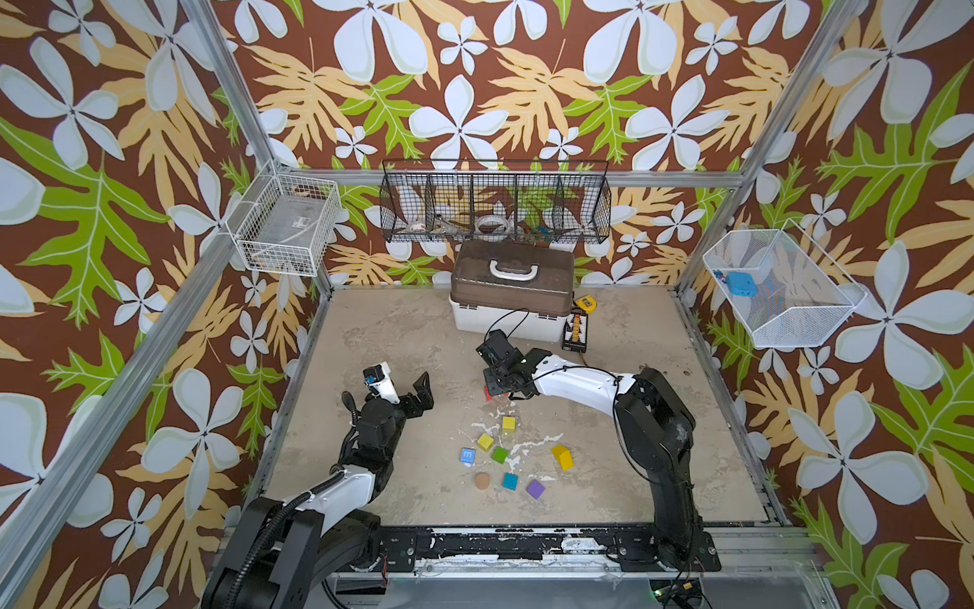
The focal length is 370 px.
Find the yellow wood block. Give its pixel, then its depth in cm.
(564, 457), 86.6 cm
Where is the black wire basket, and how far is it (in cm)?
(430, 201), 98.4 cm
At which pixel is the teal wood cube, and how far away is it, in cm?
(510, 480), 84.5 cm
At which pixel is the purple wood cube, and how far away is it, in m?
(535, 488), 0.833 m
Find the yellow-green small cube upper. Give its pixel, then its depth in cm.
(509, 424), 90.9 cm
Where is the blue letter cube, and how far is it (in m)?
(467, 455), 0.868 m
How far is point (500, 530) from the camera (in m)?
0.788
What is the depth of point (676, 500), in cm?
58.1
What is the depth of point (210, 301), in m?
0.738
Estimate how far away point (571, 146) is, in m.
0.901
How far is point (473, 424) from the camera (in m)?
0.932
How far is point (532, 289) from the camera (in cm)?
92.4
